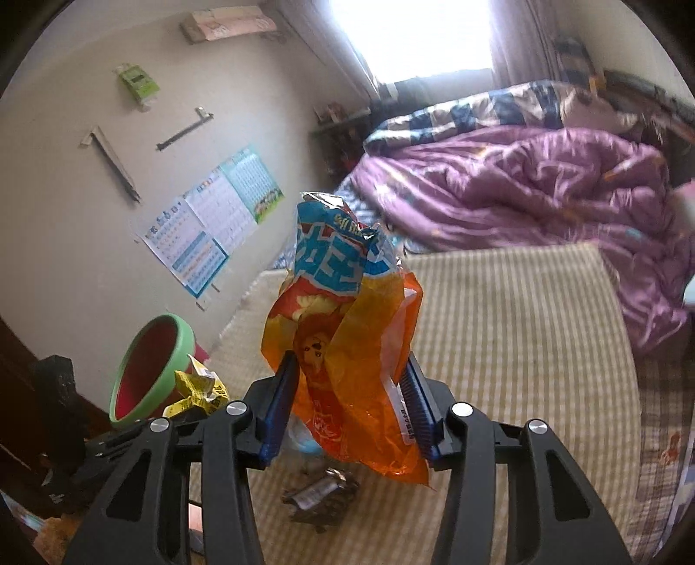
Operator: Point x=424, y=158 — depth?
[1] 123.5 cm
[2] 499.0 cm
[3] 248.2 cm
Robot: [1] 123.5 cm
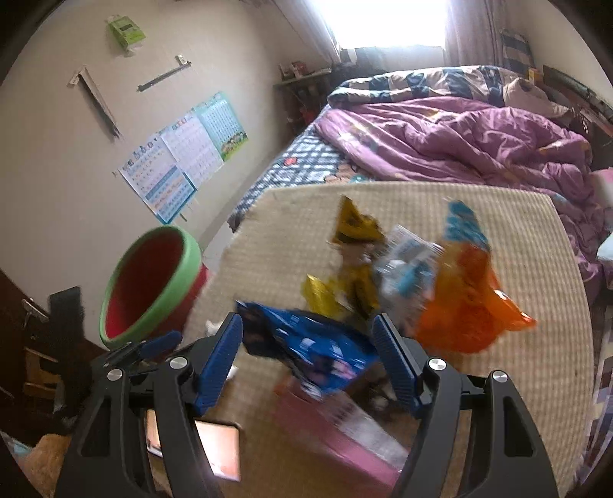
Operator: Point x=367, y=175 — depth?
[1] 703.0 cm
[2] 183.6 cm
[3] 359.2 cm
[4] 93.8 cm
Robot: [4] 93.8 cm
